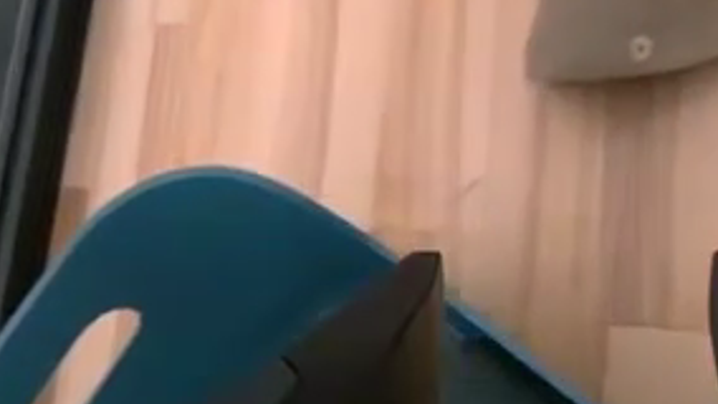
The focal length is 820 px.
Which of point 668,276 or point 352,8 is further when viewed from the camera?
point 352,8

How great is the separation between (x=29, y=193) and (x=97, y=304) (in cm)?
16.9

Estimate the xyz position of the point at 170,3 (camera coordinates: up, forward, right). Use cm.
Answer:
(9.2, 39.3, -8.4)

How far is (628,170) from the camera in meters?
0.287

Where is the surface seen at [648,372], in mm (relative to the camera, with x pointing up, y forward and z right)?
(-59, 274, 100)

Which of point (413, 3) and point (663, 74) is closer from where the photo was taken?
point (663, 74)

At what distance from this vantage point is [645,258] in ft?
0.918

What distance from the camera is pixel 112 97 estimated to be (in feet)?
1.305

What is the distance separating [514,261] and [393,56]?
0.100m

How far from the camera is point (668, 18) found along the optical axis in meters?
0.254

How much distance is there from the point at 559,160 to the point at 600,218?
1.07 inches

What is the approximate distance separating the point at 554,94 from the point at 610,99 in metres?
0.022

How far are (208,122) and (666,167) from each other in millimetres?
197

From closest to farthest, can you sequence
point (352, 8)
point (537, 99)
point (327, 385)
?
point (327, 385), point (537, 99), point (352, 8)

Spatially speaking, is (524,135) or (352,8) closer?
(524,135)

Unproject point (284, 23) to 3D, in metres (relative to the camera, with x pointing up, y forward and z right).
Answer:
(0.078, 0.364, -0.031)

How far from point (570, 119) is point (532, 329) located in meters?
0.079

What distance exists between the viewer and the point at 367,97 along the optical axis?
34.0 cm

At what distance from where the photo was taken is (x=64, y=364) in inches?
15.02

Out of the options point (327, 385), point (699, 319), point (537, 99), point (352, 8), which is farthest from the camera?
point (352, 8)

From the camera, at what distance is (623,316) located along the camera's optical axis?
0.920 ft

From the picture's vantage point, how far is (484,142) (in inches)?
12.36

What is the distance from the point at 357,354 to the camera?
0.078 metres
